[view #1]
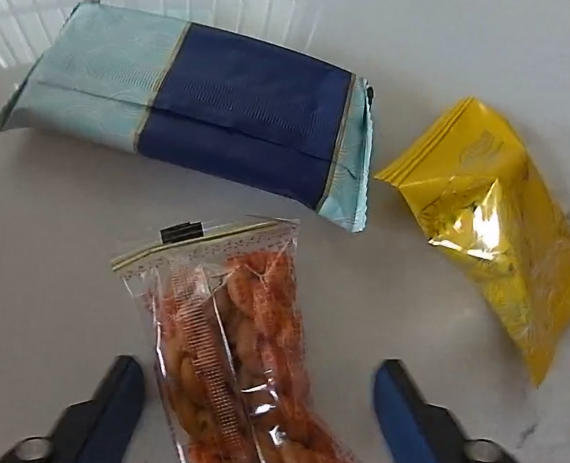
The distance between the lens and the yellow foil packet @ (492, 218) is 12 centimeters.
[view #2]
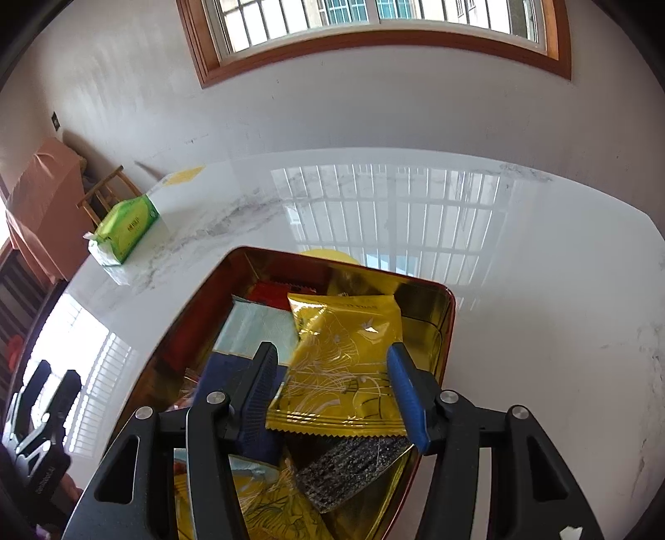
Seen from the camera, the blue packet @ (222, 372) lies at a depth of 13 centimeters.
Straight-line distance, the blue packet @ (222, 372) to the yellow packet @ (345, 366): 7 centimeters.
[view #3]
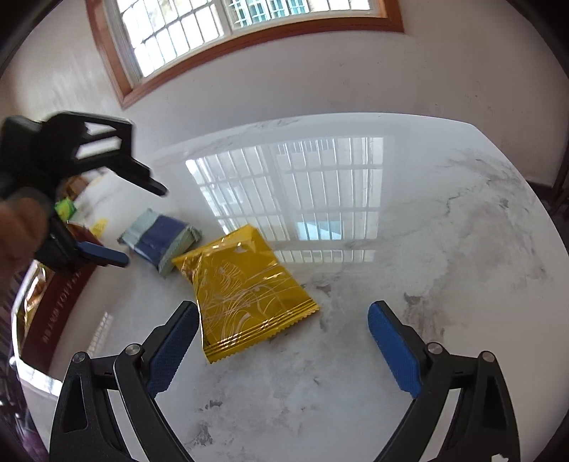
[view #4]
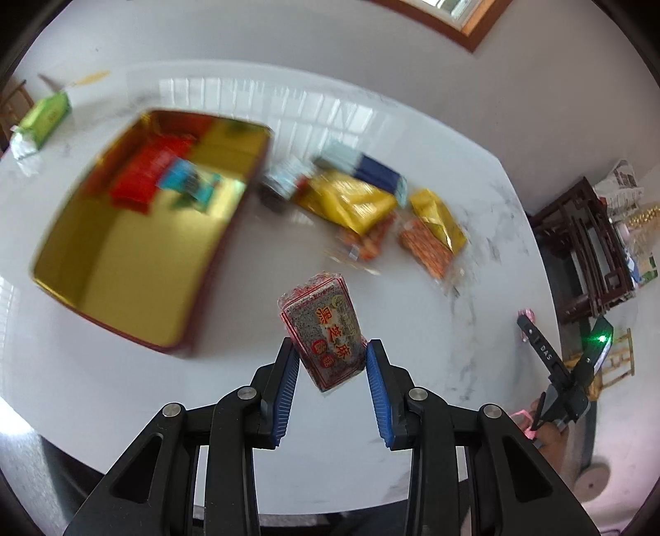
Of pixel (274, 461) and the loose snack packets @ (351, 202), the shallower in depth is pixel (274, 461).
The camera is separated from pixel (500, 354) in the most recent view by 27 centimeters.
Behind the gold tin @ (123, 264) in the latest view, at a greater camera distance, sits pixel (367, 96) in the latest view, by 26 centimeters.
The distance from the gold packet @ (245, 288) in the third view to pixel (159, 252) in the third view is 10 centimeters.
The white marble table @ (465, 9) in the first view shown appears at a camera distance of 19 centimeters.
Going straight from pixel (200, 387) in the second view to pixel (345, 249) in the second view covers 18 centimeters.
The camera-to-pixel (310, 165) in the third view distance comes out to 24 centimeters.
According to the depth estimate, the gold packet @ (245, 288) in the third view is 13 centimeters from the camera.
